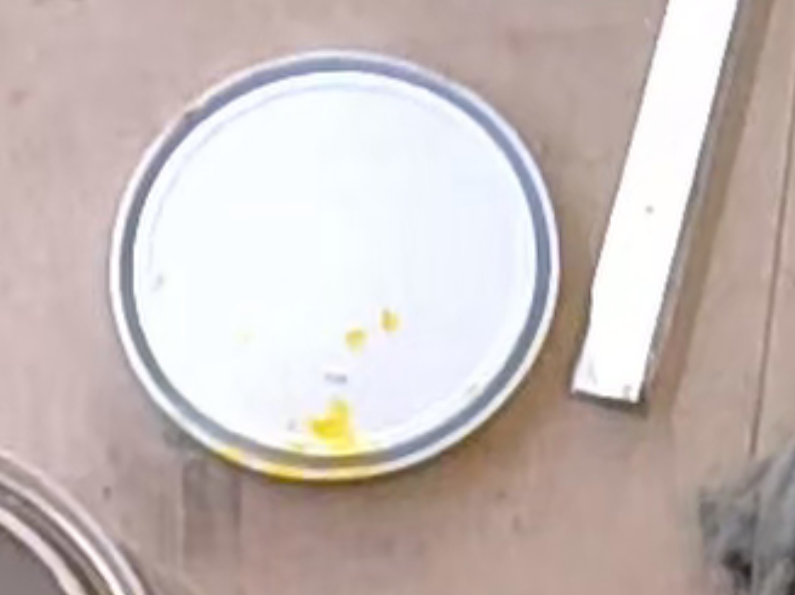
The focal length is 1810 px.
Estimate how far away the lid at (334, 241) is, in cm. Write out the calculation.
Endpoints: (109, 266), (560, 266)
Real size ≈ 14.9 cm
Apparent size = 560 - 109 = 451 px
Depth = focal length · real size / apparent size = 1810 · 14.9 / 451 = 59.8 cm
